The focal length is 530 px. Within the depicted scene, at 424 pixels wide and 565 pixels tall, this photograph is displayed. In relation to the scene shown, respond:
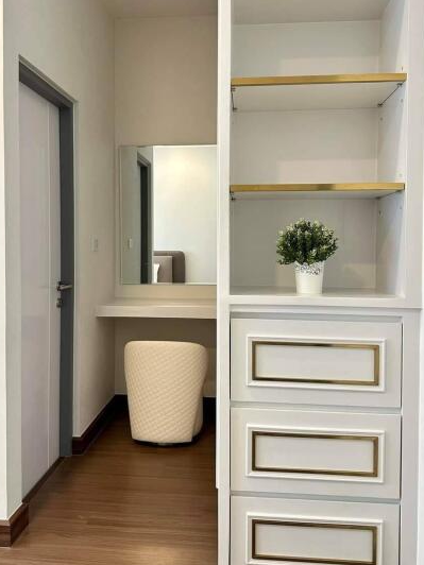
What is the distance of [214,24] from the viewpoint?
12.2 feet

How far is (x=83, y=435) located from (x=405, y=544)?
1.97 m

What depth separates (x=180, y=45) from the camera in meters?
3.78

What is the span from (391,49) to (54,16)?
1703mm

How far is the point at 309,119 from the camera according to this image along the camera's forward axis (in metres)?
2.03

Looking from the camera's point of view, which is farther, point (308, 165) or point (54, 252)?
point (54, 252)

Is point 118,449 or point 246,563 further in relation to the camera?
point 118,449

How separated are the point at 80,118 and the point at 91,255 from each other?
85cm

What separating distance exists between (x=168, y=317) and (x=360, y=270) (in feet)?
5.37

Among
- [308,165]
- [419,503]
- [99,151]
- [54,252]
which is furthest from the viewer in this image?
[99,151]

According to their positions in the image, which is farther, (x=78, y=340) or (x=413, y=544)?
(x=78, y=340)

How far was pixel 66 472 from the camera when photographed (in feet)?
9.52

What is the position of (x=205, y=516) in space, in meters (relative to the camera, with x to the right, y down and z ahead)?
(-0.03, 1.07, 2.46)

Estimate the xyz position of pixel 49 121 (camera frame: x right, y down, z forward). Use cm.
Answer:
(-87, -87, 277)

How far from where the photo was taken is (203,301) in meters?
3.83

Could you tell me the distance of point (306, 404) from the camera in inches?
69.3

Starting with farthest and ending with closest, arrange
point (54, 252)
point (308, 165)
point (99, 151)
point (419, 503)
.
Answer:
point (99, 151)
point (54, 252)
point (308, 165)
point (419, 503)

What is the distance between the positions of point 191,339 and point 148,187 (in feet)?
3.84

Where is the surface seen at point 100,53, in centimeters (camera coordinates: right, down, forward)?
(-75, -154, 345)

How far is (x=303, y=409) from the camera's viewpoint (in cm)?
176

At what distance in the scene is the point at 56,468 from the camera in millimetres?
2939

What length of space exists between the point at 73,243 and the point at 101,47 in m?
1.46

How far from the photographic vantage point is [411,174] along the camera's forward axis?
167 cm
